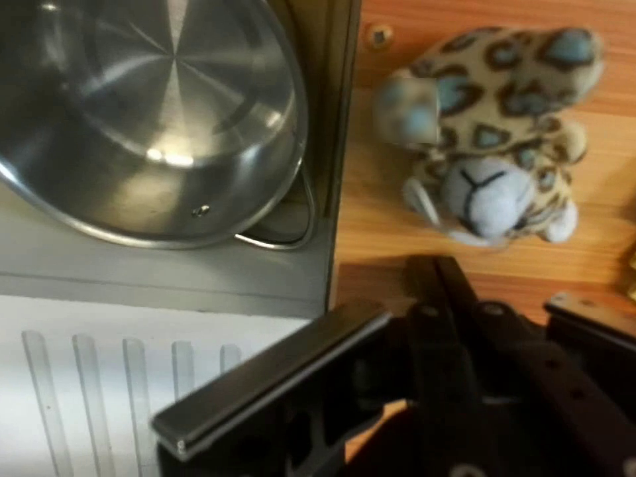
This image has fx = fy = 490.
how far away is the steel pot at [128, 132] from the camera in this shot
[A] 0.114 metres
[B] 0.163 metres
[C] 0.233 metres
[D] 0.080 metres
[C] 0.233 metres
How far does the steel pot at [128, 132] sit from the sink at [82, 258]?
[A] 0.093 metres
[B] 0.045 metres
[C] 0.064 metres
[C] 0.064 metres
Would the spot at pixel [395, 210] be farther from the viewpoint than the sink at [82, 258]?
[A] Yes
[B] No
[B] No
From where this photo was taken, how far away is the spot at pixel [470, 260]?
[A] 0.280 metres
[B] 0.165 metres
[B] 0.165 metres
